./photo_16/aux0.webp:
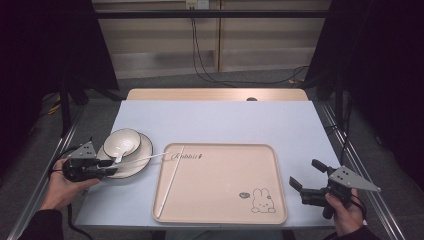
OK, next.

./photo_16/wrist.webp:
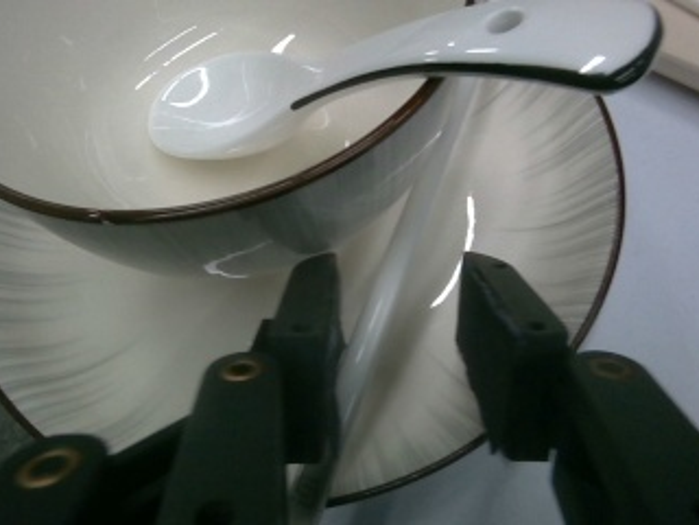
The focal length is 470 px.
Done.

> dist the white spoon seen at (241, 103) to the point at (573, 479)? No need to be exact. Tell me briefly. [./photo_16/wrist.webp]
roughly 124 mm
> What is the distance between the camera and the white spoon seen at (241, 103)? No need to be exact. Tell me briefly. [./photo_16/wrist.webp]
Approximately 139 mm.
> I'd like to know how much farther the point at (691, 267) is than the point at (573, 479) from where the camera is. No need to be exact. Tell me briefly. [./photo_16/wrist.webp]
Roughly 77 mm farther from the camera.
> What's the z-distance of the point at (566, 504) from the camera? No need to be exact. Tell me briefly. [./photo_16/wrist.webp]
About 68 mm.
